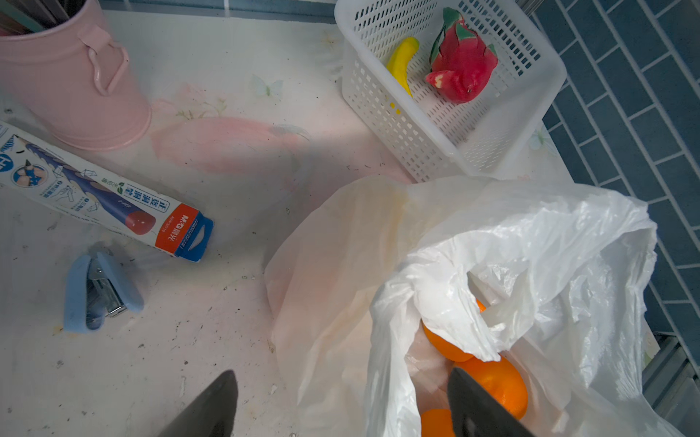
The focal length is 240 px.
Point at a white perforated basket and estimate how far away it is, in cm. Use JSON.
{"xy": [443, 138], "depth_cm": 26.8}
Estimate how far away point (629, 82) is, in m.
0.465
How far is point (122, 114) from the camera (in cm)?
23.7
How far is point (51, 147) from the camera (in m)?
0.231
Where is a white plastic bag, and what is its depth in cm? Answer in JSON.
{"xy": [552, 249], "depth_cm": 14.0}
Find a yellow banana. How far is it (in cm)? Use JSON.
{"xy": [407, 49], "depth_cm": 39.0}
